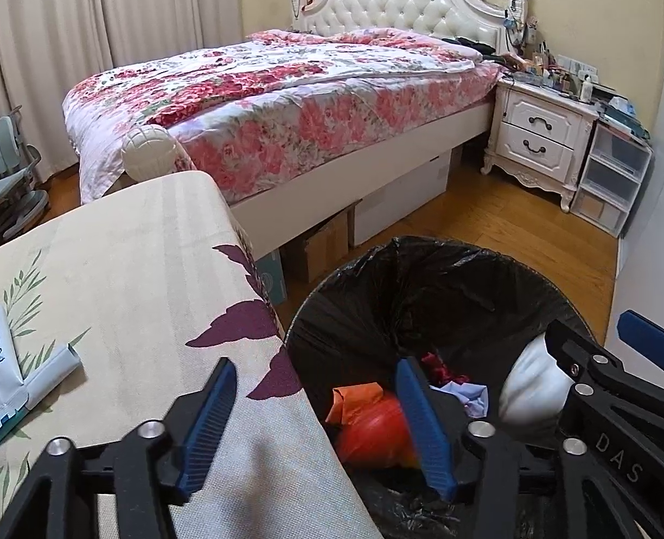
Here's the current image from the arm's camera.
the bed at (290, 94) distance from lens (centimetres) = 64.5
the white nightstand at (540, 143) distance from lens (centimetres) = 132.4
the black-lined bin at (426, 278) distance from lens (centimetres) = 32.8
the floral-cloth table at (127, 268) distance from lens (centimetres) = 19.9
